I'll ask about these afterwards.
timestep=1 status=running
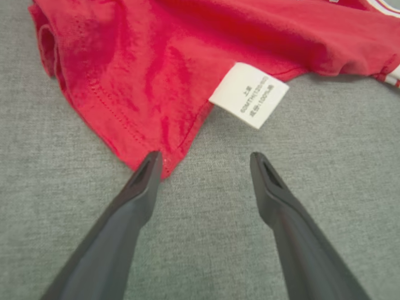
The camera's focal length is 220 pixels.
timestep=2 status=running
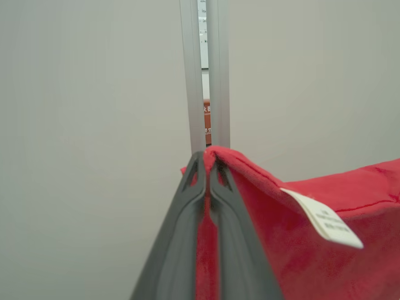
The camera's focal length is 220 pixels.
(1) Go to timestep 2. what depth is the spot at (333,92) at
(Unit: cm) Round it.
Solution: 47
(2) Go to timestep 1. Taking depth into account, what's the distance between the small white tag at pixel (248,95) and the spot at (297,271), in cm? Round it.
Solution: 7
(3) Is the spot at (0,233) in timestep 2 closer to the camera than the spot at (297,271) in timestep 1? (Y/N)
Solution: N
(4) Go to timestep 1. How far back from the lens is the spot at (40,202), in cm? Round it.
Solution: 10
